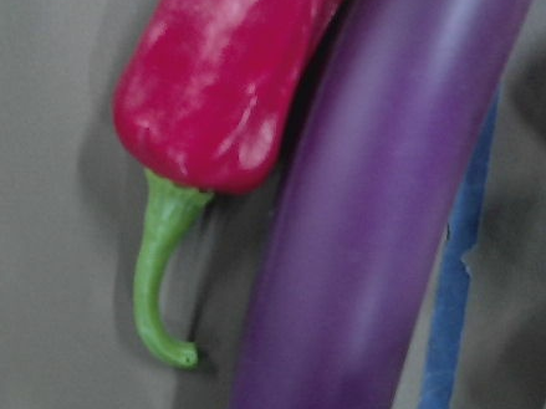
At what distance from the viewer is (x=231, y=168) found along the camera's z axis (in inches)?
4.69

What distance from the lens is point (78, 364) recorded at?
0.151 m

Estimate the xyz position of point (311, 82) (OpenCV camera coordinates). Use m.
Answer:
(0.009, -0.029, 0.135)

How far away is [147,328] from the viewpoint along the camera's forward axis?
138 mm

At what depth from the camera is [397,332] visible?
122mm

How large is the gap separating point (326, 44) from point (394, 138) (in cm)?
3.3

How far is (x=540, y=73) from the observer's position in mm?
176

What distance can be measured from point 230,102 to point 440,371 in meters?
0.104

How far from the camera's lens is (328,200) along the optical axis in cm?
11.9

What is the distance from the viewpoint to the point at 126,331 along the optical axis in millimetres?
153

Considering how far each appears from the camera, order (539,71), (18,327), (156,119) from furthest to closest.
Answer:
(539,71) → (18,327) → (156,119)

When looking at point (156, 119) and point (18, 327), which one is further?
point (18, 327)

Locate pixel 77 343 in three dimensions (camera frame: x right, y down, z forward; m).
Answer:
(-0.052, 0.037, 0.151)

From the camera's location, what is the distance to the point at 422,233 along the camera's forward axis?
0.121 m

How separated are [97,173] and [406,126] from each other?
81 millimetres

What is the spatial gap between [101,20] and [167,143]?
5.5 centimetres

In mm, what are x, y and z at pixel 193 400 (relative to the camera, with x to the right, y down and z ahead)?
(-22, 53, 157)

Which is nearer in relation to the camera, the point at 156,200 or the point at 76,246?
the point at 156,200

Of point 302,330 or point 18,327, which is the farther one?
point 18,327

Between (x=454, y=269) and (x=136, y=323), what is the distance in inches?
3.61

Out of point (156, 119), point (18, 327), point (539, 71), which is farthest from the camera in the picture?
point (539, 71)

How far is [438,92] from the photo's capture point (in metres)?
0.118
